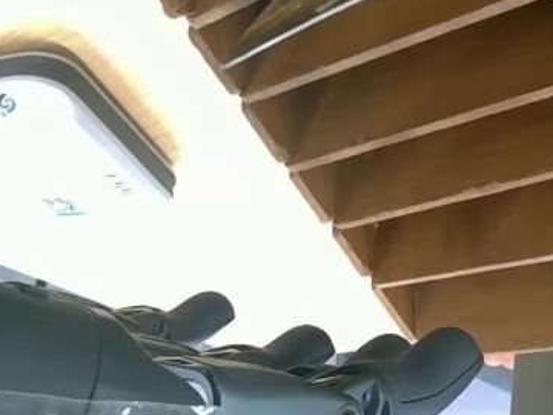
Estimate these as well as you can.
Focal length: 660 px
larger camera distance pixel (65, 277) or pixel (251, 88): pixel (65, 277)
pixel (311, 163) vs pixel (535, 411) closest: pixel (311, 163)
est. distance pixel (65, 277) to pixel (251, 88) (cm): 46.4
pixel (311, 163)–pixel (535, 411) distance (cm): 16.2
